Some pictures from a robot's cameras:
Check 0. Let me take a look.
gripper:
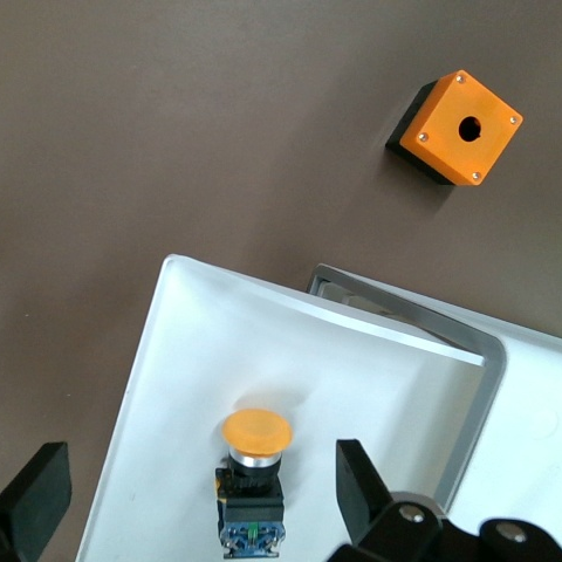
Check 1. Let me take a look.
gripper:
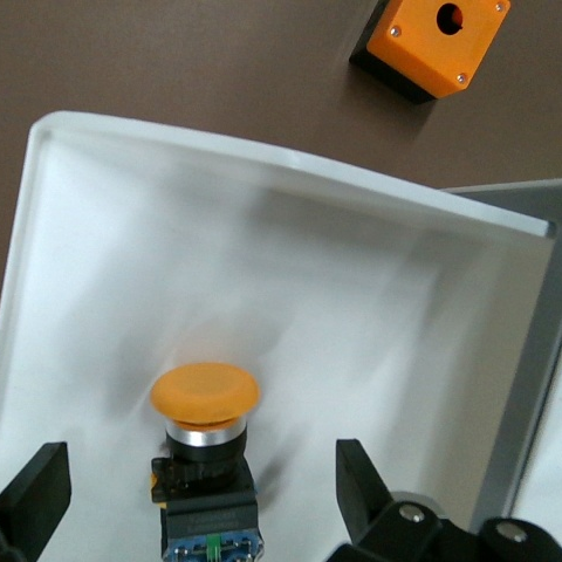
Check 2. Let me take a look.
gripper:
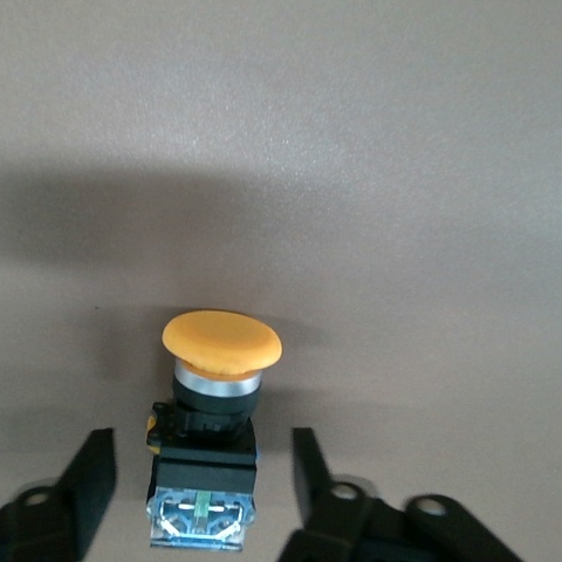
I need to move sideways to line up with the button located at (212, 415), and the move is 4 millimetres to the right.
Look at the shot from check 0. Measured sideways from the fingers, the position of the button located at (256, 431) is 25 millimetres to the right.
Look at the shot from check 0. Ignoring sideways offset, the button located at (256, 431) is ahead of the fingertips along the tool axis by 83 millimetres.
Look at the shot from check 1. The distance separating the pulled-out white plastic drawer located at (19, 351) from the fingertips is 75 millimetres.
